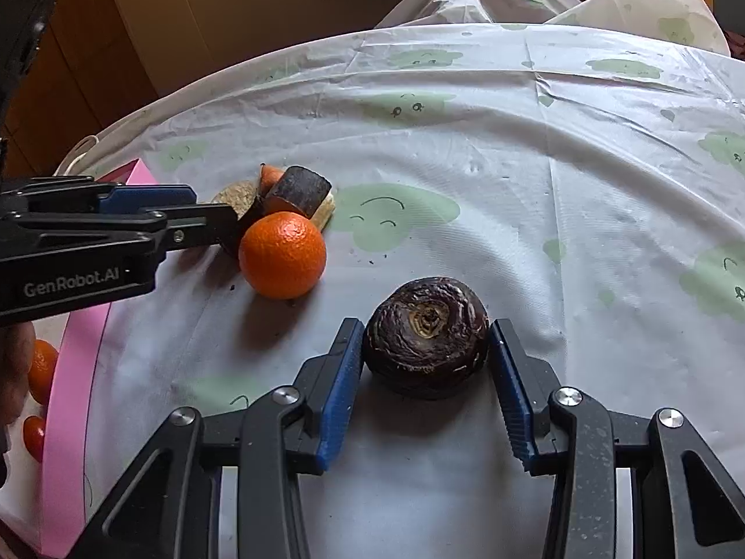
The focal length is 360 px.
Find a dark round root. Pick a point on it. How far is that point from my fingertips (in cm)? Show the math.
Where the fingertips would meet: pixel (427, 332), depth ≈ 12.9 cm
Dark round root: pixel (426, 340), depth ≈ 10.9 cm
Forward = object depth - fingertip depth = 10.9 - 12.9 = -2.0 cm
Right of the fingertips ≈ 0.0 cm
Down from the fingertips ≈ -0.3 cm
Distance = √(forward² + right² + down²) = √((-2.0)² + 0.0² + (-0.3)²) = 2.0 cm
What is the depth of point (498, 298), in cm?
13.8
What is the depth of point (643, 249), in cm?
14.0
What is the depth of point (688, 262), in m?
0.131
